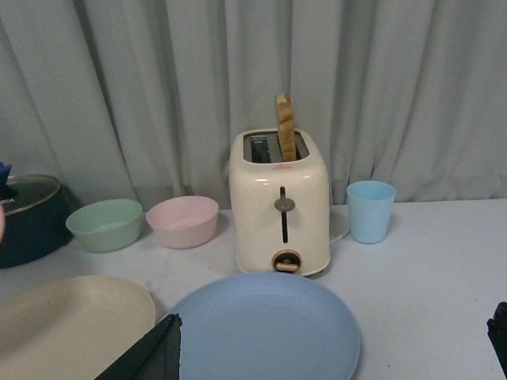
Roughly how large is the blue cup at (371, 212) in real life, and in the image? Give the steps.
Real size ≈ 10.5 cm
Opposite edges: (371, 181), (371, 243)
Size in pixels = 243 - 181 = 62 px
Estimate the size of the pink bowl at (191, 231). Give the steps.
Real size ≈ 11.4 cm
Opposite edges: (148, 222), (216, 222)
Size in pixels = 216 - 148 = 68 px
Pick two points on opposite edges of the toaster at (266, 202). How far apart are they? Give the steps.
Real size ≈ 12.4 cm
Opposite edges: (231, 204), (328, 200)
Size in pixels = sqrt((328 - 231)^2 + (204 - 200)^2) = 97 px
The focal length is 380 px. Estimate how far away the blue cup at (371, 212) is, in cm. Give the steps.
Depth = focal length * real size / size in pixels = 380 * 10.5 / 62 = 64.4 cm
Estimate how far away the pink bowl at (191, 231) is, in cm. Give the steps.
Depth = focal length * real size / size in pixels = 380 * 11.4 / 68 = 63.7 cm
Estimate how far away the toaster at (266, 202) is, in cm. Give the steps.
Depth = focal length * real size / size in pixels = 380 * 12.4 / 97 = 48.6 cm
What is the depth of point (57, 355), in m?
0.425
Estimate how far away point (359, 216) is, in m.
0.590
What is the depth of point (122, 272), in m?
0.569
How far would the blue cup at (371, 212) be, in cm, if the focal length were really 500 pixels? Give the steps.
Depth = focal length * real size / size in pixels = 500 * 10.5 / 62 = 84.7 cm
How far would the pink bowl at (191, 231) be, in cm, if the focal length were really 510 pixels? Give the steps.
Depth = focal length * real size / size in pixels = 510 * 11.4 / 68 = 85.5 cm
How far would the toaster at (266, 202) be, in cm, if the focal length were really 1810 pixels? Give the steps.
Depth = focal length * real size / size in pixels = 1810 * 12.4 / 97 = 231.4 cm
